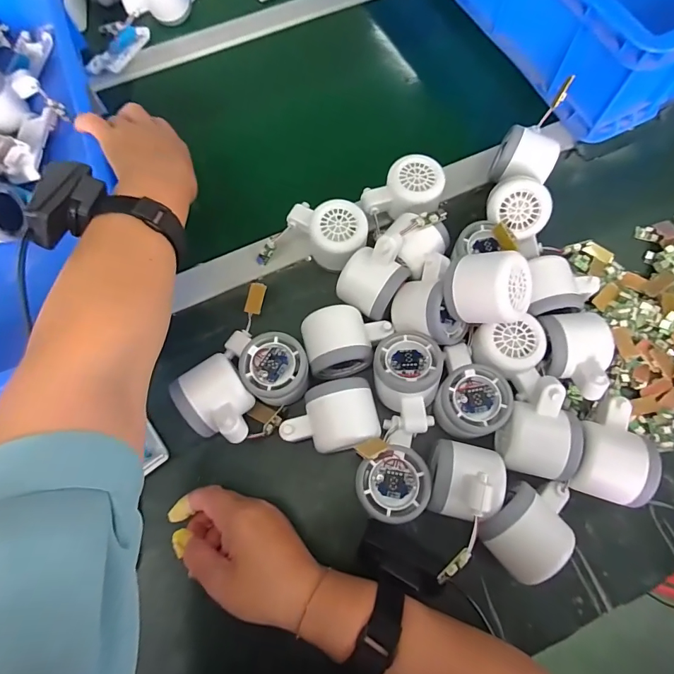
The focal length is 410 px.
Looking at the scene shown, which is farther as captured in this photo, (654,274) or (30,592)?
(654,274)

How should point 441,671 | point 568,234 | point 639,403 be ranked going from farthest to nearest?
point 568,234
point 639,403
point 441,671

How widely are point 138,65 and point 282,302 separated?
390 mm

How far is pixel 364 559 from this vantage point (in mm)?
325

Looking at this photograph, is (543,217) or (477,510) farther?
(543,217)

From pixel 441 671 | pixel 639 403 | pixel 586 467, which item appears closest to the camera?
pixel 441 671

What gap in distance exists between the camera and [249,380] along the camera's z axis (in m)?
0.352

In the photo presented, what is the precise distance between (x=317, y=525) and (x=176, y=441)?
0.151m

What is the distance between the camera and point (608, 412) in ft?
1.099

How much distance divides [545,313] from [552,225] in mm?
155

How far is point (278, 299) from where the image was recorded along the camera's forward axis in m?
0.435

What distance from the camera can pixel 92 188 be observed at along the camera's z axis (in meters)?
0.304

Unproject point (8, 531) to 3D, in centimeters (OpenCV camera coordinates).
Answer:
(-13.3, 7.9, 16.6)

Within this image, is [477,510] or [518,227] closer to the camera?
[477,510]

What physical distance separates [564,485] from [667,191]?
1.198 feet

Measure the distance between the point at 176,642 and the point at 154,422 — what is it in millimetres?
187

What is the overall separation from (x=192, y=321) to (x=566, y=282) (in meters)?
0.369

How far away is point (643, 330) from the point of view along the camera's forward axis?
382mm

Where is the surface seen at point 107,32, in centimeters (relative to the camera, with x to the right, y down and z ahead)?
(-29.9, -39.6, 53.8)

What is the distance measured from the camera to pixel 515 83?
1.717 ft

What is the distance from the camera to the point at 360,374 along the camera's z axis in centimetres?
39.7

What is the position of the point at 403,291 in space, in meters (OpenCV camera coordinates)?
(0.063, -0.043, 0.383)

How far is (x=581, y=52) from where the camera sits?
1.408 ft
